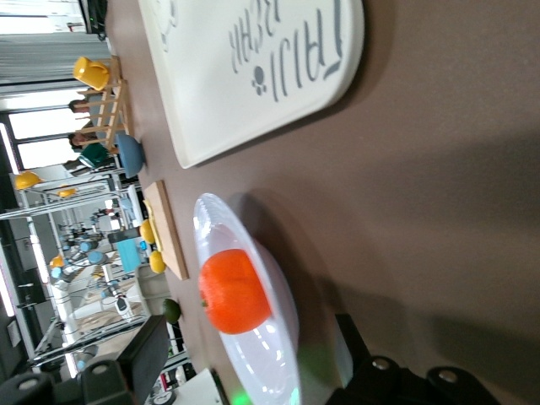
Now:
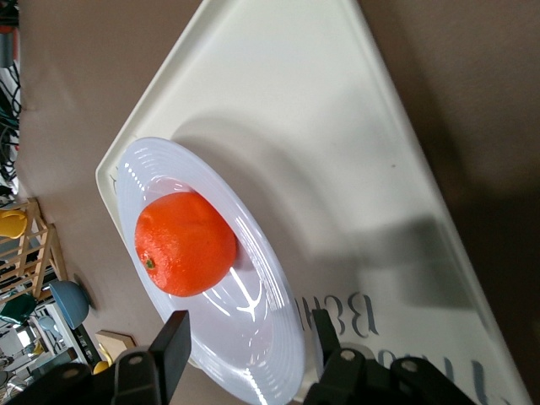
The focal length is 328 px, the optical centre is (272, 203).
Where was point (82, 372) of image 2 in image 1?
on the gripper
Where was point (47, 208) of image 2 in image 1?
[123, 64]
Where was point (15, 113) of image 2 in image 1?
out of view
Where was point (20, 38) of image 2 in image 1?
out of view
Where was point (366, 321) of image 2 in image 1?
[273, 10]
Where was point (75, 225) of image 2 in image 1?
[136, 69]
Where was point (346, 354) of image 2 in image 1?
on the gripper
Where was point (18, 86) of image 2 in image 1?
out of view
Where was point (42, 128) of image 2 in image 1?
out of view
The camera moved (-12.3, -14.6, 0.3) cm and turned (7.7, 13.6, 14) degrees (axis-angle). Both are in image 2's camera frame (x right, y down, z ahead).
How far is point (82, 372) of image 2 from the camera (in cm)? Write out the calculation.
Same point in image 1: it moves with the camera, so can't triangulate
Depth by eye ≈ 10.4 cm
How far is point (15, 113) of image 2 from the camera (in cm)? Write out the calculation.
Same point in image 1: out of view, so can't triangulate
Depth by eye ≈ 63.8 cm
